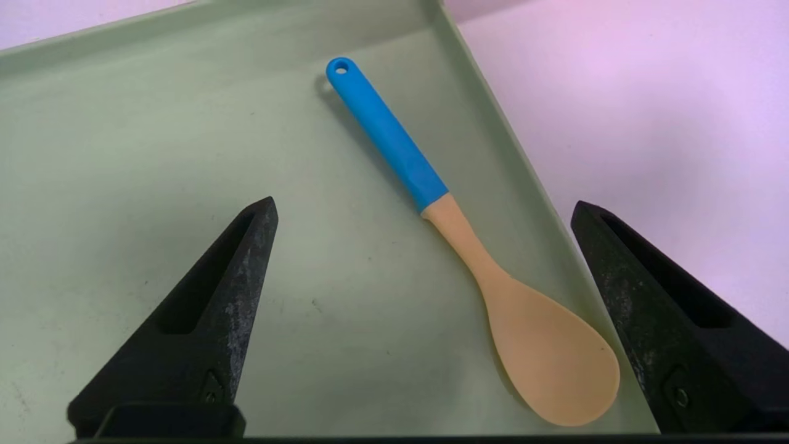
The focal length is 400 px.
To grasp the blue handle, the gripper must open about 1.4 cm.
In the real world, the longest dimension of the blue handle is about 7.7 cm.
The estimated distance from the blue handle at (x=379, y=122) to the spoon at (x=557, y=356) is 12.1 cm.
